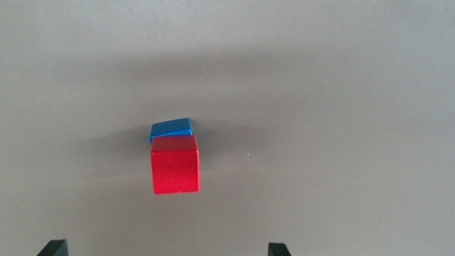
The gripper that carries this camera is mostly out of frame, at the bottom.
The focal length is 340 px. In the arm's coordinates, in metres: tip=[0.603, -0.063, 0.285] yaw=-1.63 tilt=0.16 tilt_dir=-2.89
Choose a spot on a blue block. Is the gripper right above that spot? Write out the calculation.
Blue block: at (172, 129)
Where the gripper would land: (171, 114)
Error right in the image ≈ 0.000 m
Error up in the image ≈ -0.010 m
Image right, in the arm's axes = (cos(yaw), sin(yaw)) = (cos(-1.63), sin(-1.63)) = (-0.059, -0.998)
Image up, in the arm's axes = (-sin(yaw), cos(yaw)) = (0.998, -0.059)
Move = error right × image right + error up × image up = 0.000 × (-0.059, -0.998) + (-0.010) × (0.998, -0.059) = (-0.010, 0.001) m
New position = tip + move = (0.603, -0.063) + (-0.010, 0.001) = (0.593, -0.062) m
Distance to move = √((-0.010)² + 0.001²) = 0.010 m
Lined up (within 0.02 m)? 0.010 < 0.02, so yes
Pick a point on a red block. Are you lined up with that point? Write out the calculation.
Red block: at (174, 163)
Where the gripper would land: (171, 114)
Error right in the image ≈ 0.002 m
Error up in the image ≈ -0.029 m
Image right, in the arm's axes = (cos(yaw), sin(yaw)) = (cos(-1.63), sin(-1.63)) = (-0.059, -0.998)
Image up, in the arm's axes = (-sin(yaw), cos(yaw)) = (0.998, -0.059)
Move = error right × image right + error up × image up = 0.002 × (-0.059, -0.998) + (-0.029) × (0.998, -0.059) = (-0.029, 0.000) m
New position = tip + move = (0.603, -0.063) + (-0.029, 0.000) = (0.574, -0.063) m
Distance to move = √((-0.029)² + 0.000²) = 0.029 m
Lined up (within 0.02 m)? 0.029 ≥ 0.02, so no
